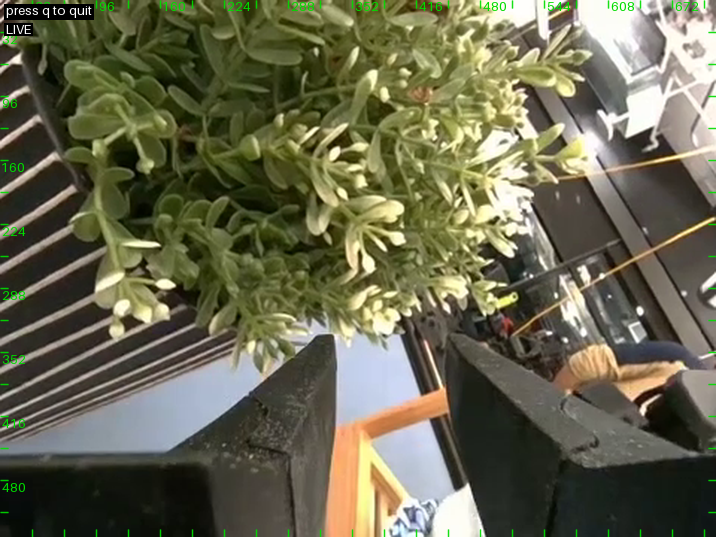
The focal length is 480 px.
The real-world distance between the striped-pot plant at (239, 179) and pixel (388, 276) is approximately 5 cm.
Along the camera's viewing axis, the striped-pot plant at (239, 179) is 11 cm out.
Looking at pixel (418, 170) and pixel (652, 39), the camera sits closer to pixel (418, 170).
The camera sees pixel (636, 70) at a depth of 297 cm.
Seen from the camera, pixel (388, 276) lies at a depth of 14 cm.
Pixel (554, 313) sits 390 cm from the camera.
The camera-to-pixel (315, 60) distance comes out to 11 cm.
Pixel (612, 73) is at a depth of 309 cm.
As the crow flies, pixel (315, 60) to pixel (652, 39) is 354 cm.
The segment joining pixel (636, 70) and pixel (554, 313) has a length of 183 cm.
